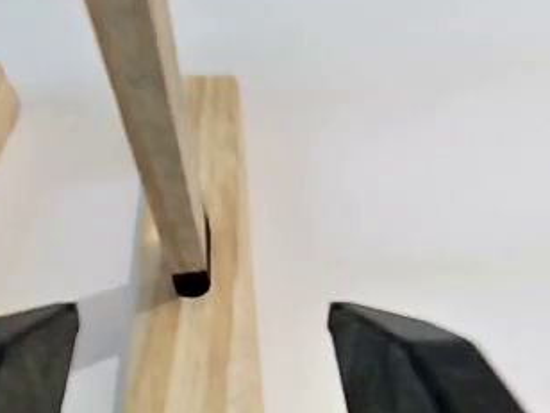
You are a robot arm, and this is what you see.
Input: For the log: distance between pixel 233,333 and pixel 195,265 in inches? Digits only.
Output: 1.2
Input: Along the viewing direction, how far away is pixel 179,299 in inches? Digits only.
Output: 6.3
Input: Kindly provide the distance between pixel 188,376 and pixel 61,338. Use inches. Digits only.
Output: 2.4
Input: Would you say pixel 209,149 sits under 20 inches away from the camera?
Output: yes
